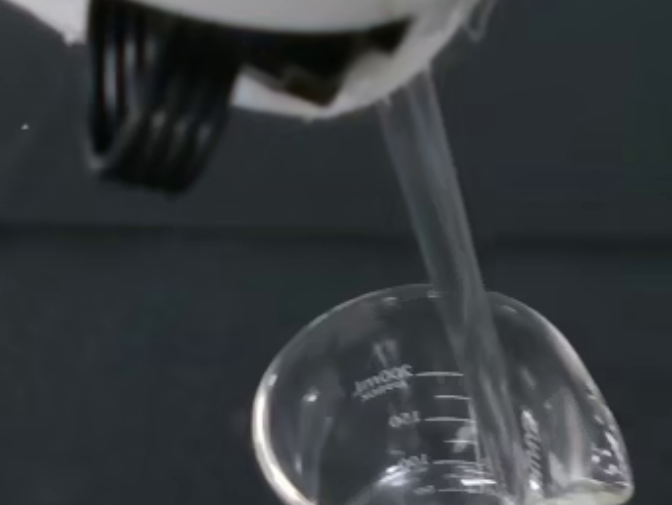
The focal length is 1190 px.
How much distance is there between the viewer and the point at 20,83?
0.538 metres

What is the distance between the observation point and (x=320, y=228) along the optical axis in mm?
433

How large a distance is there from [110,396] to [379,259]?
4.08 inches

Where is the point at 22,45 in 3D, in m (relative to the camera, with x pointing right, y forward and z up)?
(-0.148, 0.560, 0.098)

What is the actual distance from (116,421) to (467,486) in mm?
133

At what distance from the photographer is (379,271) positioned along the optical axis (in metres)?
0.412

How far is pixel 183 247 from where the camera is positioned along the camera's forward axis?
43.7 cm

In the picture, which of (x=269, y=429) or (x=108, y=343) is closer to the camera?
(x=269, y=429)

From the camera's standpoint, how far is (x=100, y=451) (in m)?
0.373

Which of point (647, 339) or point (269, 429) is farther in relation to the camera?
point (647, 339)

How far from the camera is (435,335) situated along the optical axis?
0.275 meters

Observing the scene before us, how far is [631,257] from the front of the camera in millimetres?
399

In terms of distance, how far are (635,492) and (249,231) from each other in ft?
0.557

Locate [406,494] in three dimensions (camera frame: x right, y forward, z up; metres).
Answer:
(0.017, 0.298, -0.060)

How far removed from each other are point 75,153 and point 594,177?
0.208 m

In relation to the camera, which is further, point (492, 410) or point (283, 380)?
point (492, 410)

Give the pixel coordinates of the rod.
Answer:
[449,261]

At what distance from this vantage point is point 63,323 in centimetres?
41.8
